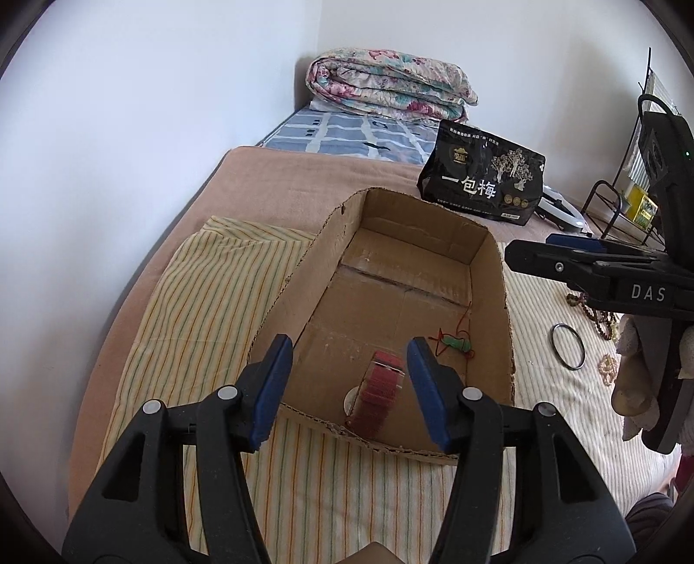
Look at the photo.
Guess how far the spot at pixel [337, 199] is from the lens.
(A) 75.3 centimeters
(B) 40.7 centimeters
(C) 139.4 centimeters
(B)
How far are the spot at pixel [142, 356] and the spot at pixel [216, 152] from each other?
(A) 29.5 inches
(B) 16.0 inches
(B)
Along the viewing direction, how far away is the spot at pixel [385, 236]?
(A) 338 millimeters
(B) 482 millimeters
(A)
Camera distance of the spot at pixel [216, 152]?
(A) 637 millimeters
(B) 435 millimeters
(B)
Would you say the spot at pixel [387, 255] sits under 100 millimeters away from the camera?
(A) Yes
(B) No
(B)
